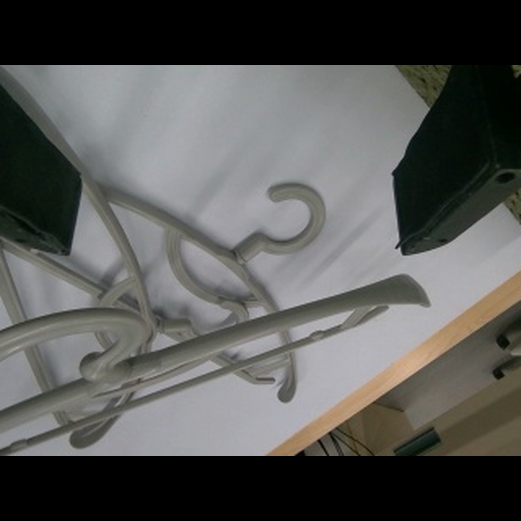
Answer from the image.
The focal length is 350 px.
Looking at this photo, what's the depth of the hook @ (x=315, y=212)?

28.4 cm

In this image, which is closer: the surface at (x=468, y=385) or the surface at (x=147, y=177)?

the surface at (x=147, y=177)

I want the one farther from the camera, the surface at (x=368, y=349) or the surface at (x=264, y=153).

the surface at (x=368, y=349)

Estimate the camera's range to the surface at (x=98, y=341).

31.8 cm

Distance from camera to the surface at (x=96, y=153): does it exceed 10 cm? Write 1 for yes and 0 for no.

1

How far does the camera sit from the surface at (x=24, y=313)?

30.7 cm

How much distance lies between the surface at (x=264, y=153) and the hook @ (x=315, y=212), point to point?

6.5 cm

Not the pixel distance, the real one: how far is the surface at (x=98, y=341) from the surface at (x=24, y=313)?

6.4 cm

